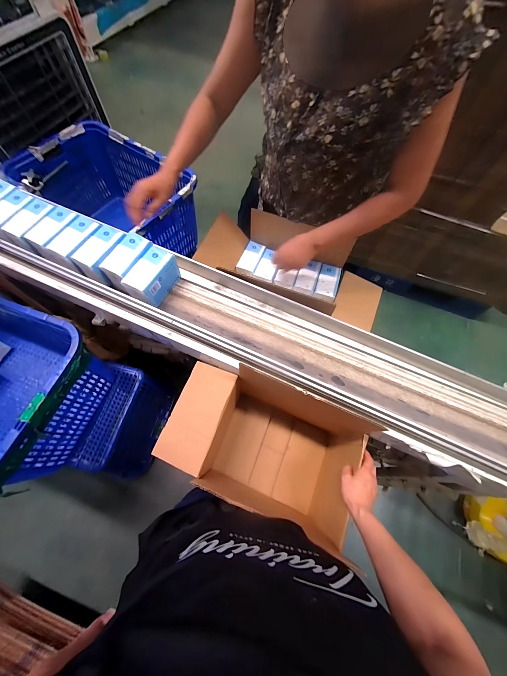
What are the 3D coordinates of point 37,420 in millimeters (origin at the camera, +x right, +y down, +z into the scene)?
(-576, 220, 688)

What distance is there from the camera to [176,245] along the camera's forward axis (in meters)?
1.191

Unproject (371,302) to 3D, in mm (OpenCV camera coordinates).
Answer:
(353, -107, 776)

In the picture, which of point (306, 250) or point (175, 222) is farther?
point (175, 222)

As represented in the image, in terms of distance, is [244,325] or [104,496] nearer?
[244,325]

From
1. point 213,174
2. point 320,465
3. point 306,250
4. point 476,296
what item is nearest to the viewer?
point 306,250

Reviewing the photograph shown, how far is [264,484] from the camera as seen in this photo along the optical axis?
779 mm

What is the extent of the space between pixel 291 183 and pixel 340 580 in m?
0.700

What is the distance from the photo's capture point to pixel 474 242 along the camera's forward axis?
1238mm

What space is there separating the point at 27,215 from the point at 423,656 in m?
1.090

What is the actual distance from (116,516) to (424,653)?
126.6 centimetres

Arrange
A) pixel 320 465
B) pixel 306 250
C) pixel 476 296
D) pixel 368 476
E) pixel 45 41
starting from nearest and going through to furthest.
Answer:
pixel 368 476 → pixel 306 250 → pixel 320 465 → pixel 45 41 → pixel 476 296

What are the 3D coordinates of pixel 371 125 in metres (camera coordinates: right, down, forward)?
(0.221, -0.397, 0.480)

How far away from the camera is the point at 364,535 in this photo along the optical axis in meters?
0.471

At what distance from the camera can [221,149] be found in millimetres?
2062

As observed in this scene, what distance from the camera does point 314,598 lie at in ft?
0.701

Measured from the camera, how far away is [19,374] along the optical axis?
1.056 meters

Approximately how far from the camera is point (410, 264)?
4.795 ft

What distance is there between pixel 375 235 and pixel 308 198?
2.906 feet

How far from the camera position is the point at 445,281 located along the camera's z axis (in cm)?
148.0

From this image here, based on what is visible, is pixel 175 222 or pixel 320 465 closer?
pixel 320 465

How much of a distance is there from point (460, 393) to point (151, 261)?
767mm

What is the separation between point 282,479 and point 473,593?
114.5 cm
